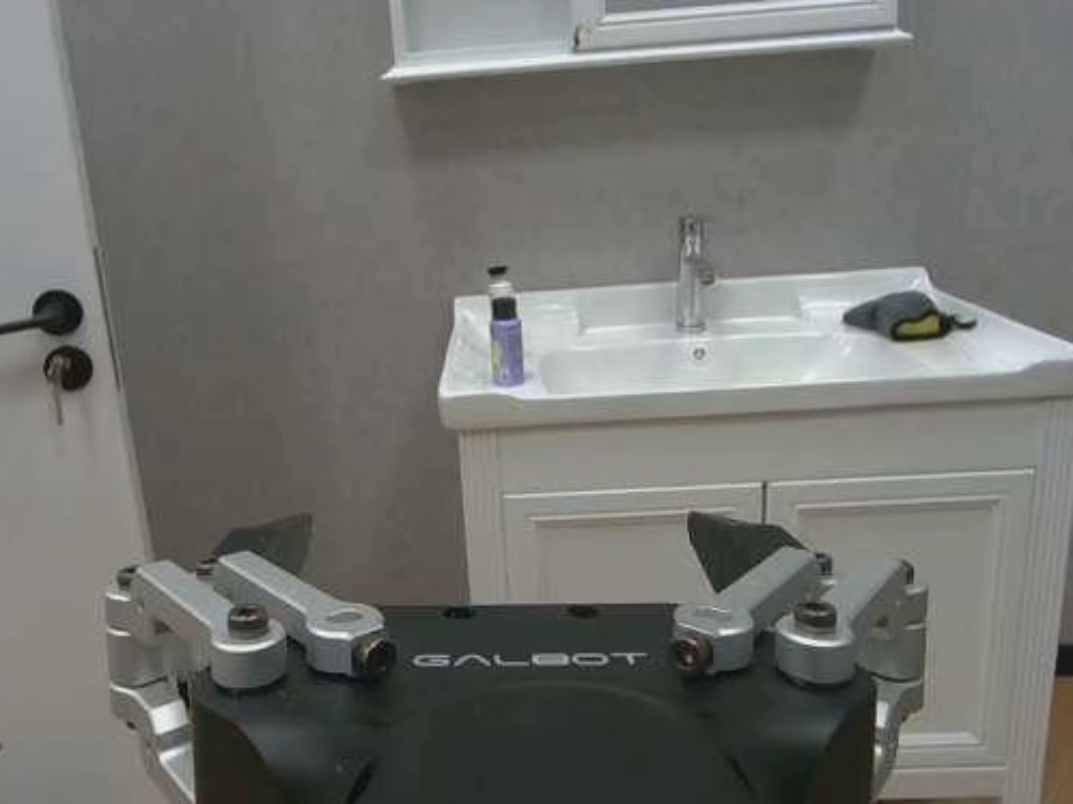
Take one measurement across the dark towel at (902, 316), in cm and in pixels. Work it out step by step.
Actual size ~ 16.2 cm
Edges: (845, 316), (957, 316)
Size in the image = 957 - 845 = 112 px
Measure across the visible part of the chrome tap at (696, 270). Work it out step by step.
Actual size ~ 19.1 cm
Edges: (694, 333), (698, 219)
Size in the image = sqrt((698 - 694)**2 + (333 - 219)**2) = 114 px
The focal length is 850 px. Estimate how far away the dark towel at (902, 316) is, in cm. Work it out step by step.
Distance = focal length * actual size / size in the image = 850 * 16.2 / 112 = 122.9 cm
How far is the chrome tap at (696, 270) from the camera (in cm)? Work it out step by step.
Distance = focal length * actual size / size in the image = 850 * 19.1 / 114 = 142.4 cm
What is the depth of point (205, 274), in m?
1.516
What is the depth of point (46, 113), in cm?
91.2
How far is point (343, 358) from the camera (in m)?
1.542
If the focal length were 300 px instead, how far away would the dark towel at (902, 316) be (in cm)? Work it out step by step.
Distance = focal length * actual size / size in the image = 300 * 16.2 / 112 = 43.4 cm
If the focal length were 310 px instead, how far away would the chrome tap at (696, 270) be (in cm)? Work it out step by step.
Distance = focal length * actual size / size in the image = 310 * 19.1 / 114 = 51.9 cm
